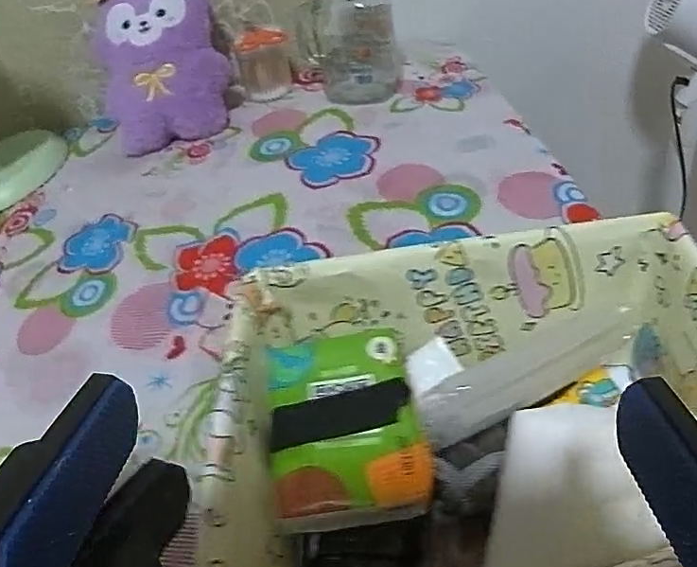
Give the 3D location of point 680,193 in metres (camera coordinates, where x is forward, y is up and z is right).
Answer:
(0.727, 0.118, 0.472)

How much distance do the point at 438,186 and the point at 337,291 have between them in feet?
0.74

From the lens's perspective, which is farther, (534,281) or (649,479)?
(534,281)

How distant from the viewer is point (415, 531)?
21.2cm

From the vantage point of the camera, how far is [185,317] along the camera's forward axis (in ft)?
1.24

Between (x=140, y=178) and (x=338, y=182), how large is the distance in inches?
8.09

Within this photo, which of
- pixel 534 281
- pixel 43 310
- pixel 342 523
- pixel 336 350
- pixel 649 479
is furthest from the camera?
pixel 43 310

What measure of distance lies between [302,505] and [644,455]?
122mm

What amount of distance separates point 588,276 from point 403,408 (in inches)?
4.18

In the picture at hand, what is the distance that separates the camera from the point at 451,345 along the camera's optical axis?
26.3cm

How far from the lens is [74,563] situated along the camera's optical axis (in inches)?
3.17

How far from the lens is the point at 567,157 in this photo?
818mm

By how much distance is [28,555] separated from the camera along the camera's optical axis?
2.70 inches

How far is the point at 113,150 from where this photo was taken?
1.967 feet

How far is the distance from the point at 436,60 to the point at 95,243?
16.74 inches

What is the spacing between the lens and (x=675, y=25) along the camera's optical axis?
0.54 m

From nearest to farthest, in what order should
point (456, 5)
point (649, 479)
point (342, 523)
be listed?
point (649, 479)
point (342, 523)
point (456, 5)

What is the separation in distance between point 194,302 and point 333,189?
14.8cm

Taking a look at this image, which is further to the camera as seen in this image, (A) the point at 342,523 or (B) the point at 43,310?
(B) the point at 43,310

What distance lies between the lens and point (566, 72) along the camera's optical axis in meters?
0.73

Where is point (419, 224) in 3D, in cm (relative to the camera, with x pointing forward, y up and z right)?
(41.1, 4.1, 5.0)

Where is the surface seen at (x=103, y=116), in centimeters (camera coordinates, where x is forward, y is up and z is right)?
(68.3, 20.7, -31.9)

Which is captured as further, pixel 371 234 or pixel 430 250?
pixel 371 234
